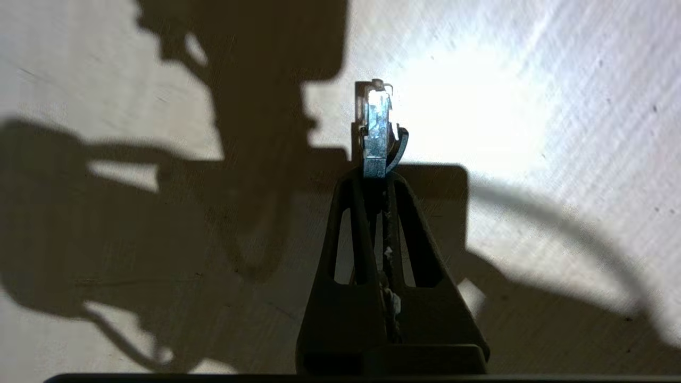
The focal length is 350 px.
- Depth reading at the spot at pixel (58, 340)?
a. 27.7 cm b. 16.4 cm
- b.
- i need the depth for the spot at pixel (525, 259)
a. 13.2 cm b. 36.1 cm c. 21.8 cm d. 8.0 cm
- a.
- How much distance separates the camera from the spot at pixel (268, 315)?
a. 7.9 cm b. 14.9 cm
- b.
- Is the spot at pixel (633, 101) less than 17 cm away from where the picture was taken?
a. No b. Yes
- b.
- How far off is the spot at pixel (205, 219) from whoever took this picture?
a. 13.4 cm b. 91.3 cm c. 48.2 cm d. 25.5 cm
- a.
